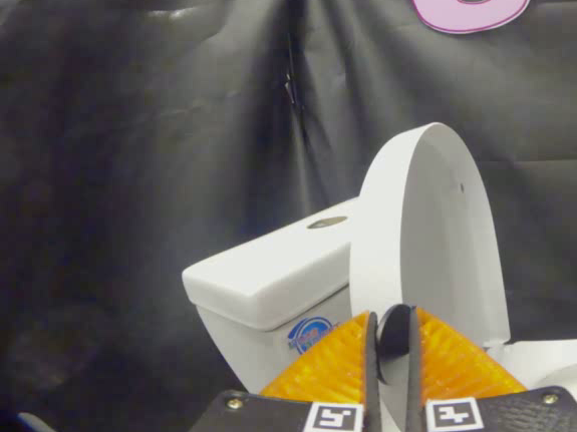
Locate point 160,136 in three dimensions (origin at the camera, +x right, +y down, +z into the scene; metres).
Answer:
(-0.245, -0.154, 0.558)

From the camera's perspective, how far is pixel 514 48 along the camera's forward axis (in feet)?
1.519

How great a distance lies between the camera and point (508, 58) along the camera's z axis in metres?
0.481

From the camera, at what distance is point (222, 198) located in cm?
61.5

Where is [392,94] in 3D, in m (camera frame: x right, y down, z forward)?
(0.231, -0.327, 0.692)

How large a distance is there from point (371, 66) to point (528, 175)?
471 millimetres

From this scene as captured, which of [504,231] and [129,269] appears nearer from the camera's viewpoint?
[129,269]

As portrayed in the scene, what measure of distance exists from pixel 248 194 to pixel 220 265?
37.5 centimetres

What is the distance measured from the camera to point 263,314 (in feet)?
0.712

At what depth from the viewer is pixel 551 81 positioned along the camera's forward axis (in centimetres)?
43.2

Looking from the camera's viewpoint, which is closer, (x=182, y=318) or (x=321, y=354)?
(x=321, y=354)

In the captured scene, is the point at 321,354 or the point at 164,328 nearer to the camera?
the point at 321,354

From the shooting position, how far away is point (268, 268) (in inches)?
9.72

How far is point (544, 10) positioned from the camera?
37.9 cm

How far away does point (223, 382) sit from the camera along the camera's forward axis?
595mm

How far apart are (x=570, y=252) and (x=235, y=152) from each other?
732 mm

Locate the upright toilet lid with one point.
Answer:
[425, 218]

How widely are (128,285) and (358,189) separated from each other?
0.542m
